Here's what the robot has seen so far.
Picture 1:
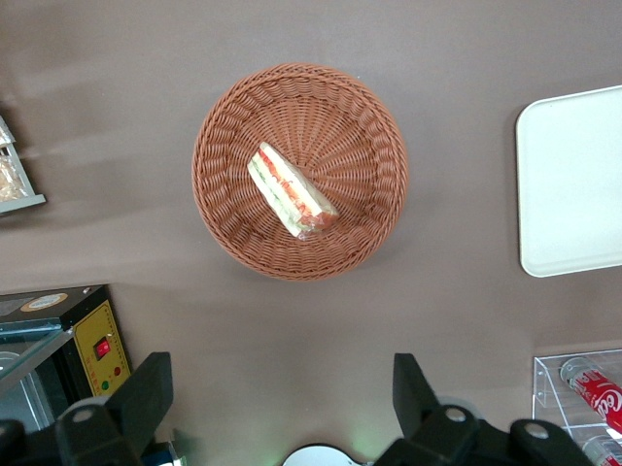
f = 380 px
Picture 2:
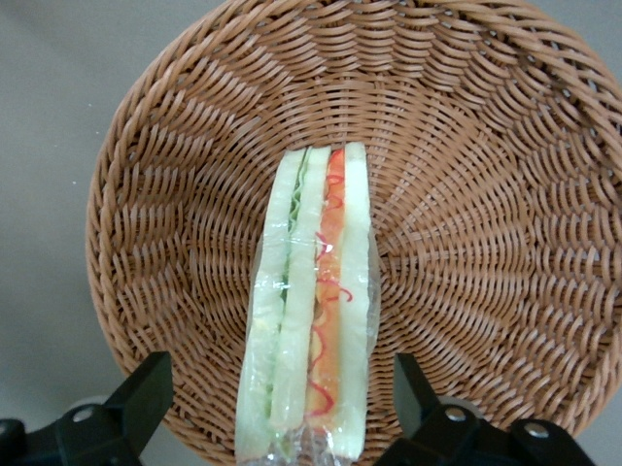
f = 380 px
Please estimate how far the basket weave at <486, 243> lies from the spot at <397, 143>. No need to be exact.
78 millimeters
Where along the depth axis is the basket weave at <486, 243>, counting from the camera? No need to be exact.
221 millimeters
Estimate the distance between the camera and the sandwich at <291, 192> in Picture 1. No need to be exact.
472 millimeters
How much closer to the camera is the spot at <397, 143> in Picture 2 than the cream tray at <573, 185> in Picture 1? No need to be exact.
336 millimeters
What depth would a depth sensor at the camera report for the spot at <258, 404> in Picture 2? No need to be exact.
139 millimeters
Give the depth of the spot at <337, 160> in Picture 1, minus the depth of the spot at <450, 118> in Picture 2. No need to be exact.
328 millimeters
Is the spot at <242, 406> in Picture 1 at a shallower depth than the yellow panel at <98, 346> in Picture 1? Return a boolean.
False
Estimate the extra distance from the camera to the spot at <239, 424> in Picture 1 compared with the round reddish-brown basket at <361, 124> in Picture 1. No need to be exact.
176 millimeters
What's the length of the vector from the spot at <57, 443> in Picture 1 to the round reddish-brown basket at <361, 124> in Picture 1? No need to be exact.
491 millimeters
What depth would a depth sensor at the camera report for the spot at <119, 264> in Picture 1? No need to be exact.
613 millimeters
